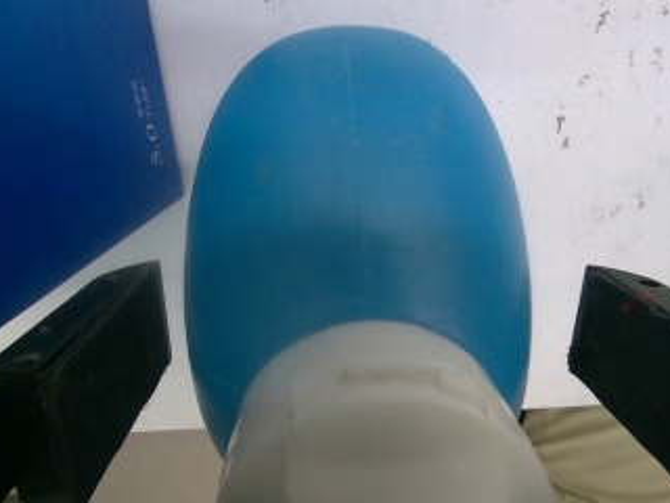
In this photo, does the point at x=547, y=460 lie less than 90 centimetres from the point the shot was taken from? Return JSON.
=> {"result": true}
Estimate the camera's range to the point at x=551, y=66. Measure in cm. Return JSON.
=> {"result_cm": 20.1}
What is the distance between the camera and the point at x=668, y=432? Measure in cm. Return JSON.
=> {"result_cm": 7.5}
